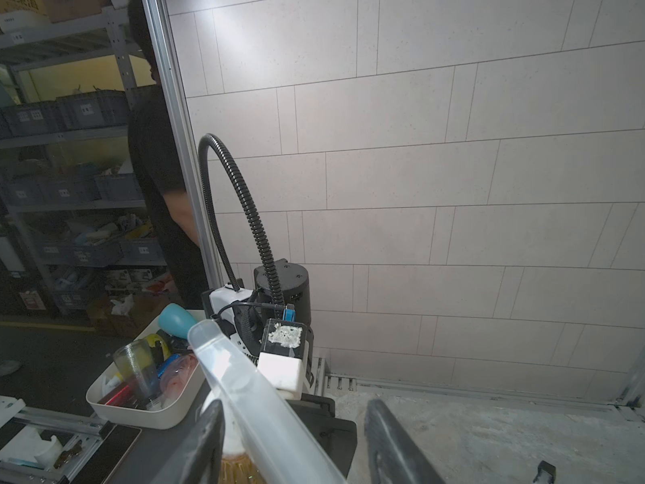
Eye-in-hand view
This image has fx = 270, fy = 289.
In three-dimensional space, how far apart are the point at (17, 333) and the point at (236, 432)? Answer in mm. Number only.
3543
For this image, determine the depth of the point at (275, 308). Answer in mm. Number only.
235
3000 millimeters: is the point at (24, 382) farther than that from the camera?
No
